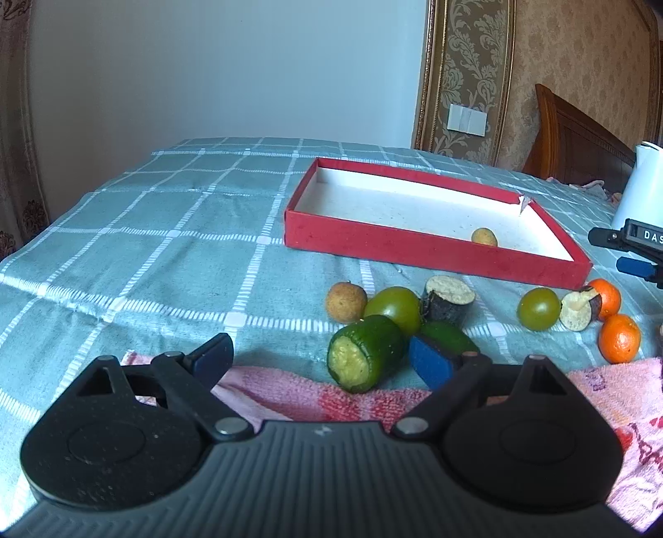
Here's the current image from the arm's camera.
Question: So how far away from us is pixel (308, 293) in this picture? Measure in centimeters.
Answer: ~21.5 centimeters

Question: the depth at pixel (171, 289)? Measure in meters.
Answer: ~0.204 meters

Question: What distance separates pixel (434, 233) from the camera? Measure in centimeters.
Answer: ~30.9 centimeters

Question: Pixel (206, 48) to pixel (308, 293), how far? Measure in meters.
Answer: ~0.814 meters

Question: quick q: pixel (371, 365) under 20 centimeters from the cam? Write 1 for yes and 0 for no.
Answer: 1

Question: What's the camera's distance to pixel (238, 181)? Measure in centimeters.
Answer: ~39.5 centimeters

